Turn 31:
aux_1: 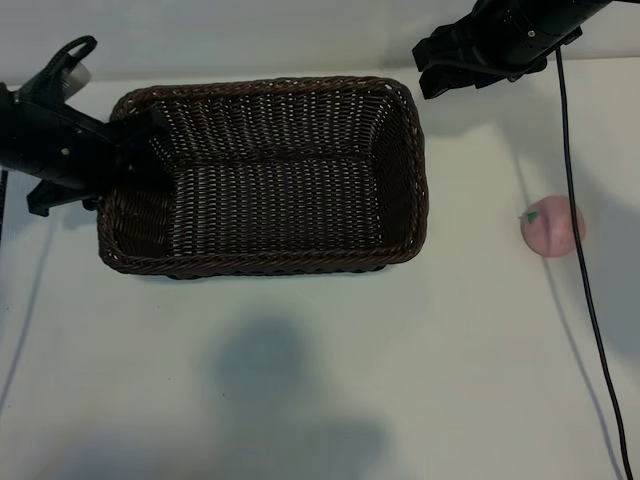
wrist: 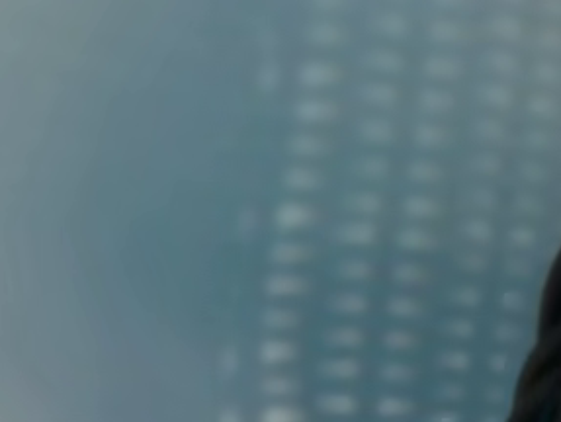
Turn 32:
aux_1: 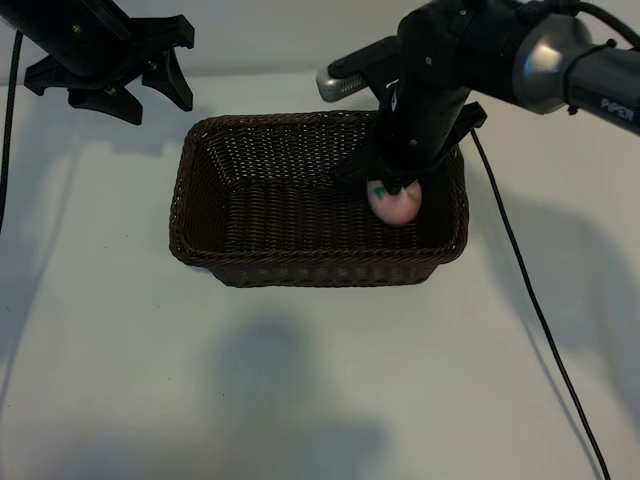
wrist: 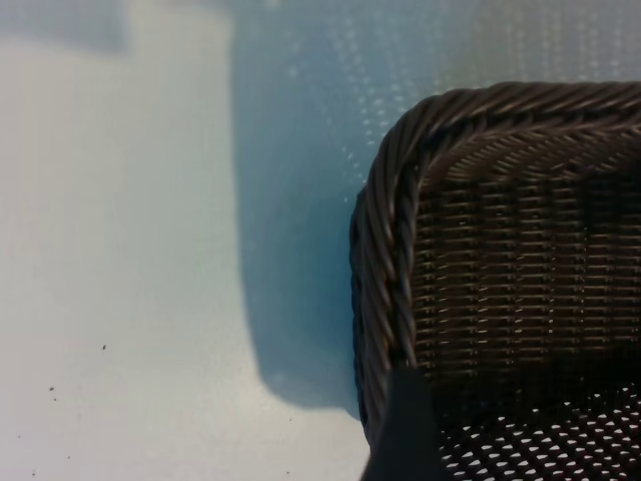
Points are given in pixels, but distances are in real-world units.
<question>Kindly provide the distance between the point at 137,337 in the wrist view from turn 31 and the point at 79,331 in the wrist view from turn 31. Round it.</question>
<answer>1 cm</answer>
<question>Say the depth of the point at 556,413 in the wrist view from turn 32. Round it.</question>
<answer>28 cm</answer>
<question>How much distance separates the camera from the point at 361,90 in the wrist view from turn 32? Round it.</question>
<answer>23 cm</answer>
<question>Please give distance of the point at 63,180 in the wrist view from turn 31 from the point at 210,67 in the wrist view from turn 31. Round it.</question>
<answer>3 cm</answer>
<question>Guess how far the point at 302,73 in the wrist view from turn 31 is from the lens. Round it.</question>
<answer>17 cm</answer>
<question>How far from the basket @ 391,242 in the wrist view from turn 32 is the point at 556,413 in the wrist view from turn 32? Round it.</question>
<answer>18 cm</answer>
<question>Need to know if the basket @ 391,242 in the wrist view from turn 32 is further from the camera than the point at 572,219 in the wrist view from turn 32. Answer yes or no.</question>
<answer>no</answer>
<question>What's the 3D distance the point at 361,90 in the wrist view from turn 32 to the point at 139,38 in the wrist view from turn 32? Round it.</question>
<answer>9 cm</answer>
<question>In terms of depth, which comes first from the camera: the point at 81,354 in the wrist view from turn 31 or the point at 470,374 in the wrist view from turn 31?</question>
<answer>the point at 81,354 in the wrist view from turn 31</answer>
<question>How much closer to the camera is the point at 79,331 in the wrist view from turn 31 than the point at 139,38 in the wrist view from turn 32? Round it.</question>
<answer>4 cm</answer>
